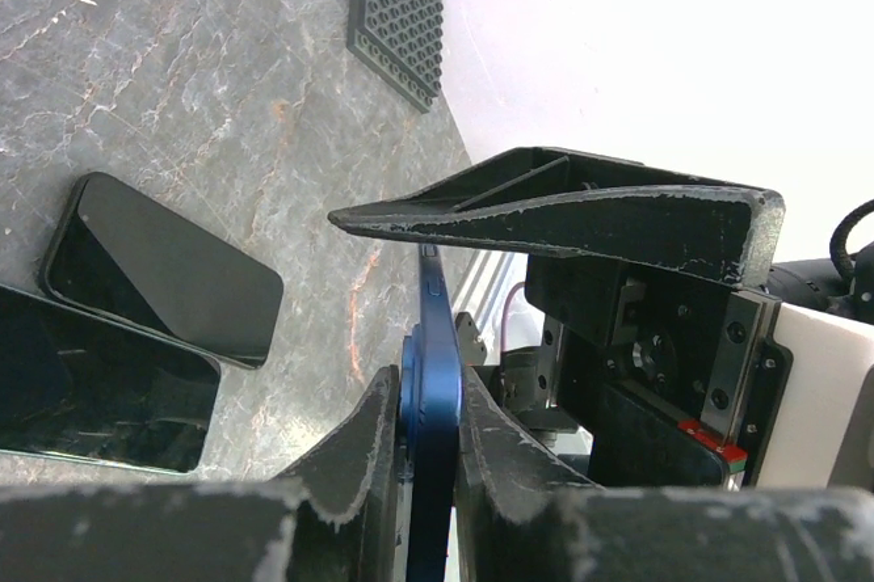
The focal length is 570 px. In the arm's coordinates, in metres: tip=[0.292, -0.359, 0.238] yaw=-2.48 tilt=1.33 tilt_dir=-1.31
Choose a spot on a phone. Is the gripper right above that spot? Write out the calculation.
Phone: pixel (25, 378)
Going straight down, the gripper lands at: (37, 402)
Error right in the image ≈ -0.006 m
Error up in the image ≈ 0.011 m
Image right, in the arm's axes = (cos(yaw), sin(yaw)) = (cos(-2.48), sin(-2.48)) = (-0.789, -0.614)
Image up, in the arm's axes = (-sin(yaw), cos(yaw)) = (0.614, -0.789)
Move = error right × image right + error up × image up = -0.006 × (-0.789, -0.614) + 0.011 × (0.614, -0.789) = (0.011, -0.005) m
Goal = tip + move = (0.292, -0.359) + (0.011, -0.005) = (0.303, -0.364) m
Distance to move = √(0.011² + (-0.005)²) = 0.012 m
Lined up (within 0.02 m)? 0.012 < 0.02, so yes
